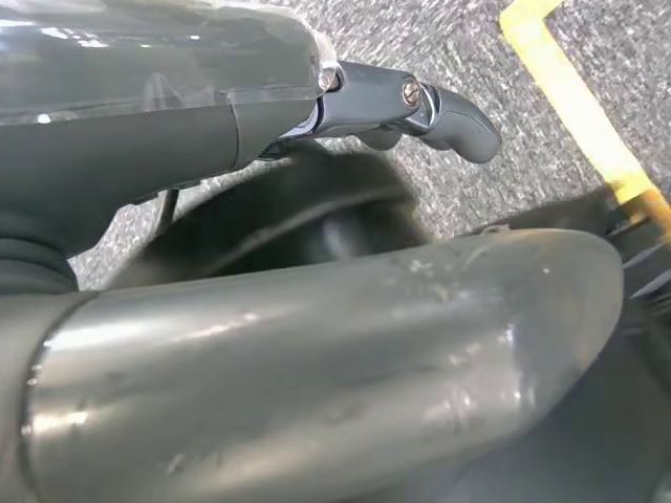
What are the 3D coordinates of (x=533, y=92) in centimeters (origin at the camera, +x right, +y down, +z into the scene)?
(14.6, -11.7, 32.2)

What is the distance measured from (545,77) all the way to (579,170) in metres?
0.072

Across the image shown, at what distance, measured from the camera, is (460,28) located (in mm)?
345

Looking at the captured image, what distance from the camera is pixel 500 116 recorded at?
0.337 m

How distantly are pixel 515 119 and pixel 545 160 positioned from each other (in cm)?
3.9

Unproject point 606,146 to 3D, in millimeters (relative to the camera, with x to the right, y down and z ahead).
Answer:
(189, -74, 300)

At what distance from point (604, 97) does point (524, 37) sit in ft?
0.240

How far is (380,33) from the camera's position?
1.251 feet

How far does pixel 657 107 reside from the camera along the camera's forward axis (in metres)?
0.281

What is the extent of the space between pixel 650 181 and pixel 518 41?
0.138m

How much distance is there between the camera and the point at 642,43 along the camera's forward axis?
0.923 feet

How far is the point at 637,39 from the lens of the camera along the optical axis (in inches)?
11.12

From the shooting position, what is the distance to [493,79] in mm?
336

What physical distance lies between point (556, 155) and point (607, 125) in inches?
1.51

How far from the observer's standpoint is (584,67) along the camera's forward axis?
0.302 meters

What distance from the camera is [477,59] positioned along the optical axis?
0.341m

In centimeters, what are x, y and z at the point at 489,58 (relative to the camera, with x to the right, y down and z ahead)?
(11.7, -14.7, 33.6)
